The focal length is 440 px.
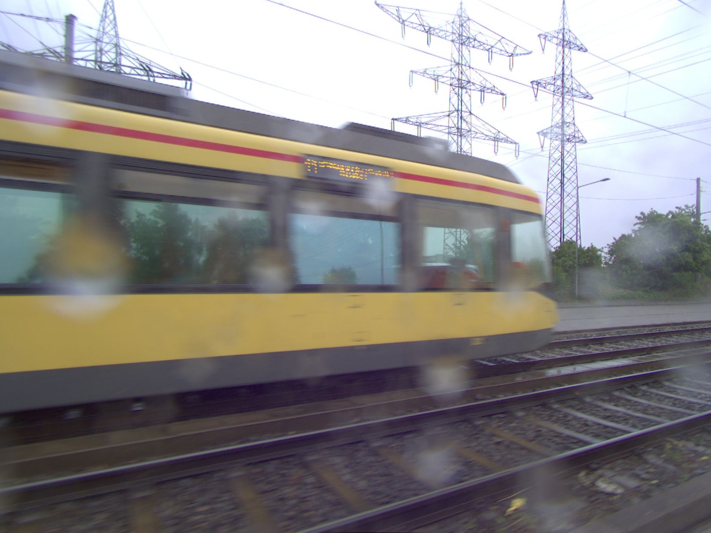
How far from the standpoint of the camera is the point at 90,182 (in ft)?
13.7

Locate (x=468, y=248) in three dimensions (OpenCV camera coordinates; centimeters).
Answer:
(165, -26, 627)

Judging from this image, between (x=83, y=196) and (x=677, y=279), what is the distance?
49.5 metres

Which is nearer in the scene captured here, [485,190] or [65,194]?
[65,194]

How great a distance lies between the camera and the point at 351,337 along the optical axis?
541 cm

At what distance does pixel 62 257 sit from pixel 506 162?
638 centimetres

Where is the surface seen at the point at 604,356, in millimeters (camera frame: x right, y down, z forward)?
(5122, 1776, 8758)

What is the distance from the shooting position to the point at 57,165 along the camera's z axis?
408cm

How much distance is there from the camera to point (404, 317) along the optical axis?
19.0ft

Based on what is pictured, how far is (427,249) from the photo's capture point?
6.11 meters

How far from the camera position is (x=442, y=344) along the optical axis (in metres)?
6.09

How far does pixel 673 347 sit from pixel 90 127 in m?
11.7

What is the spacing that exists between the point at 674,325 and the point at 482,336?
38.3 feet

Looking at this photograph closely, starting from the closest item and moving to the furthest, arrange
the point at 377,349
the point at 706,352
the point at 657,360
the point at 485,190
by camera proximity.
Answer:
the point at 377,349 → the point at 485,190 → the point at 657,360 → the point at 706,352

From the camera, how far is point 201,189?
22.2ft

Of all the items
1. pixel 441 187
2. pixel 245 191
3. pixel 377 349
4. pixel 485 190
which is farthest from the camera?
pixel 245 191

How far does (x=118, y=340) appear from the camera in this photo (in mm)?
4256

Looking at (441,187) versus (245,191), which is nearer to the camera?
(441,187)

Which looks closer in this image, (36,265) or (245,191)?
(36,265)

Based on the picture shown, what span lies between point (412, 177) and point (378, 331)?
2.07 m

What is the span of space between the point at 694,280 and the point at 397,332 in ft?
161

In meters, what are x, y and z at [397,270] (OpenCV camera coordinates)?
(0.57, 0.05, 5.85)

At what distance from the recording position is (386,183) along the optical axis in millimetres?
5745
